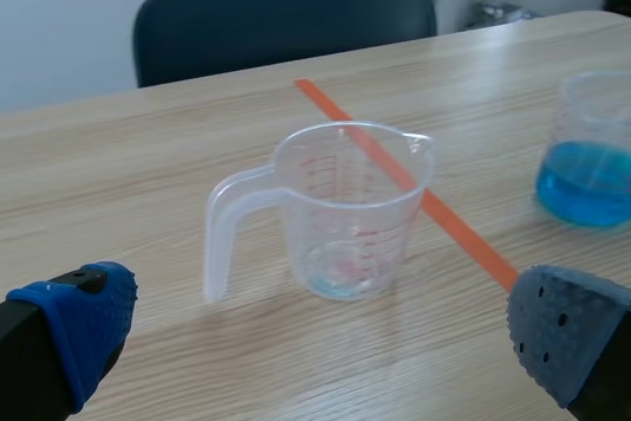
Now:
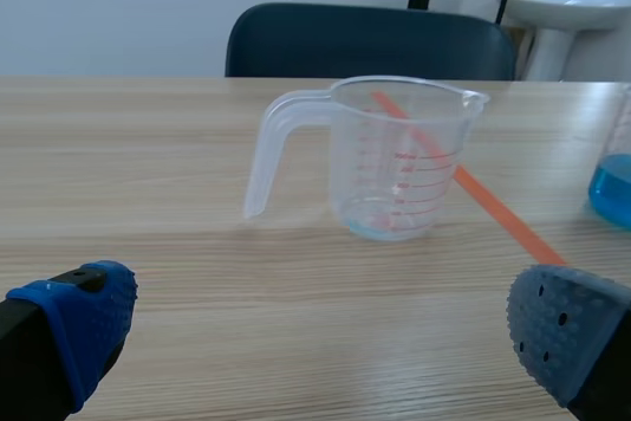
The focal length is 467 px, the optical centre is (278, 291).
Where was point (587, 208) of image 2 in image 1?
[538, 205]
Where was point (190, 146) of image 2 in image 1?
[124, 202]
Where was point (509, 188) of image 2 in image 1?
[461, 193]
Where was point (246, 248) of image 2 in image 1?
[217, 341]
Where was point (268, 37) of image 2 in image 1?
[175, 30]
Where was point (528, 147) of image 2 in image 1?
[469, 129]
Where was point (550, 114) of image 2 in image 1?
[481, 77]
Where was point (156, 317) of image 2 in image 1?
out of view
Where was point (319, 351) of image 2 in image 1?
out of view
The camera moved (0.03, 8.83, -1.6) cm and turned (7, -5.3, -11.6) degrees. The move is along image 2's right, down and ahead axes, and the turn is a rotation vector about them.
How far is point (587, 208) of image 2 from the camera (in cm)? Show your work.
Match in image 1: (538, 205)
Lens distortion: small
Corrected for the turn = (538, 205) rotated by (-7, 5.3, 11.6) degrees = (602, 320)
Parallax in y = 320 - 208 = 112 px
Pixels from centre = 320 - 291 = 29 px
Depth = (focal length * move down - pixels from centre * move ahead) / parallax = (467 * 8.83 - 29 * (-1.6)) / 112 = (4123.61 - (-46.4)) / 112 = 4170.01 / 112 = 37.2 cm
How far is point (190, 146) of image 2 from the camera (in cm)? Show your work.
Match in image 1: (124, 202)
Lens distortion: small
Corrected for the turn = (124, 202) rotated by (-7, 5.3, 11.6) degrees = (187, 238)
Parallax in y = 238 - 146 = 92 px
Pixels from centre = 238 - 291 = -53 px
Depth = (focal length * move down - pixels from centre * move ahead) / parallax = (467 * 8.83 - (-53) * (-1.6)) / 92 = (4123.61 - 84.8) / 92 = 4038.81 / 92 = 43.9 cm
